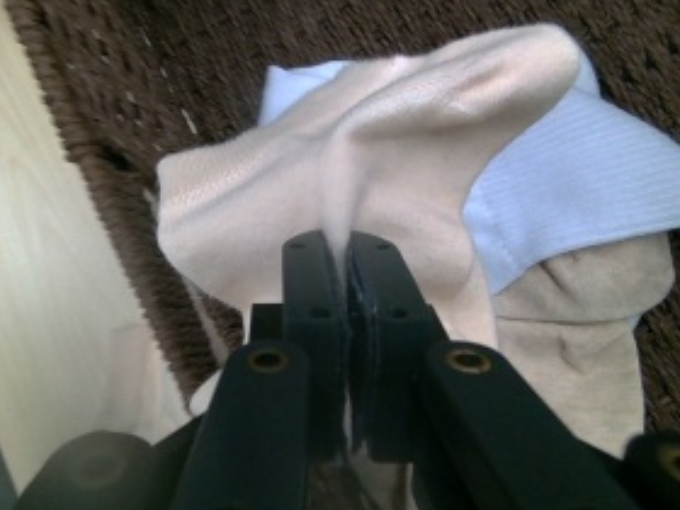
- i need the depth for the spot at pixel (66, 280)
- 26.1 centimetres
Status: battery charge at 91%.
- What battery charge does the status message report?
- The reported battery charge is 91%.
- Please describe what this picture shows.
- The picture shows a black robotic gripper pinching a pale beige sock above other beige and light blue fabric items on a dark brown woven surface, with a pale wood-like surface at the left.
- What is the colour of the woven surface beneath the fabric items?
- The woven surface is dark brown.
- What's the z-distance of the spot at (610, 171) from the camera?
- 20.9 centimetres
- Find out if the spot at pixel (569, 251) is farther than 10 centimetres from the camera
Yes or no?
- yes
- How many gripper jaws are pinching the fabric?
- Two gripper jaws are pinching the fabric.
